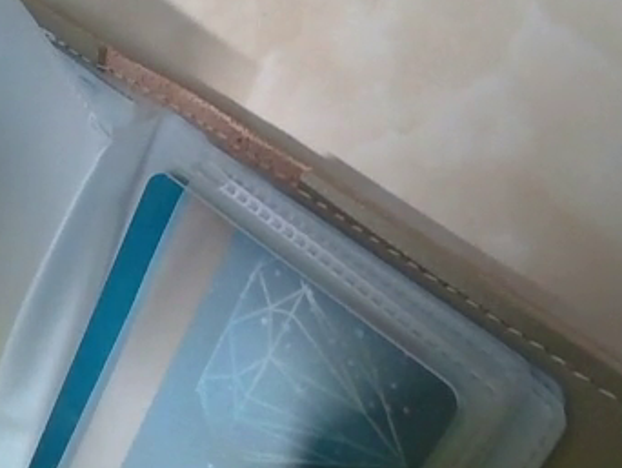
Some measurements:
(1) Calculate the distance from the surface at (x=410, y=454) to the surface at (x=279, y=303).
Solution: 2.5 cm.
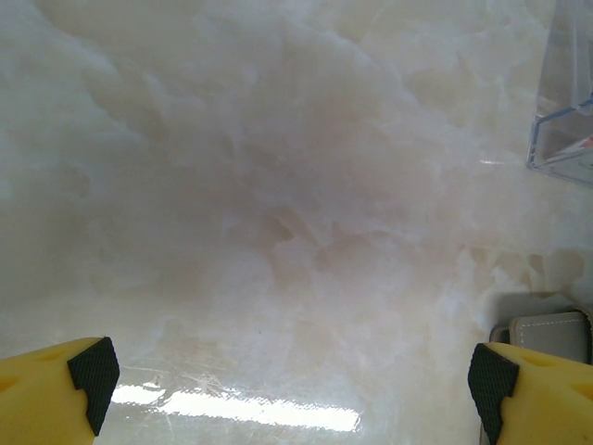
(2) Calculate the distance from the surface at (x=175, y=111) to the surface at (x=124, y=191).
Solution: 3.1 cm.
